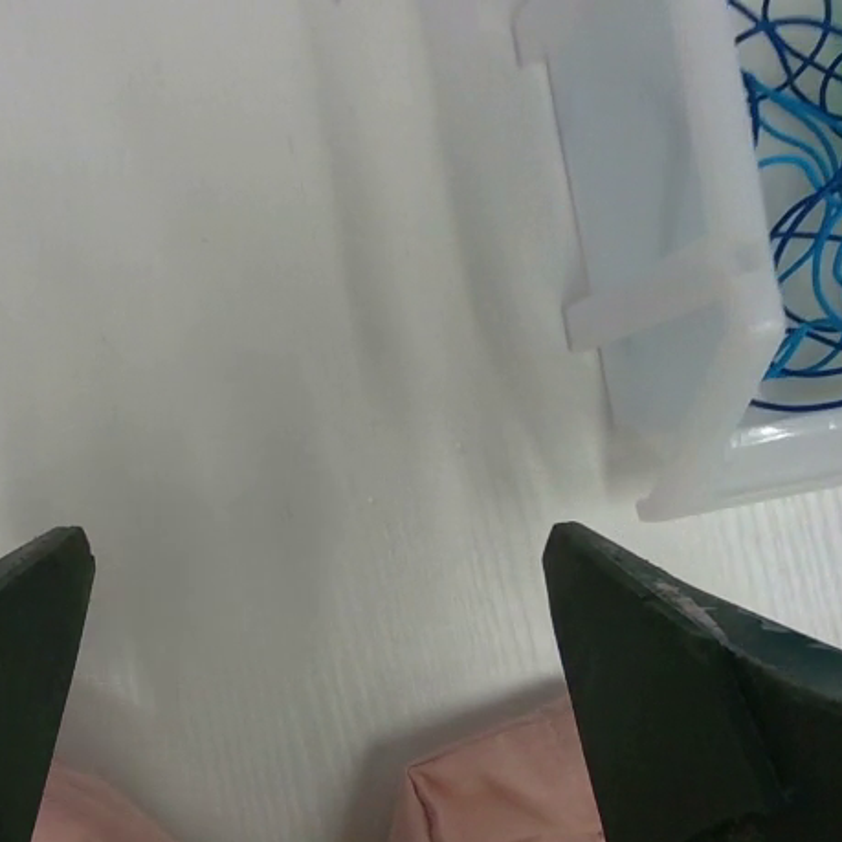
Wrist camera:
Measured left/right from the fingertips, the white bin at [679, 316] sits 8.5 cm to the right.
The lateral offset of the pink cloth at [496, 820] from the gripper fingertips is 4.7 cm to the right.
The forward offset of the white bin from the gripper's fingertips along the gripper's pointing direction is 6.0 cm.
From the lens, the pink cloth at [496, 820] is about 21.1 cm away.
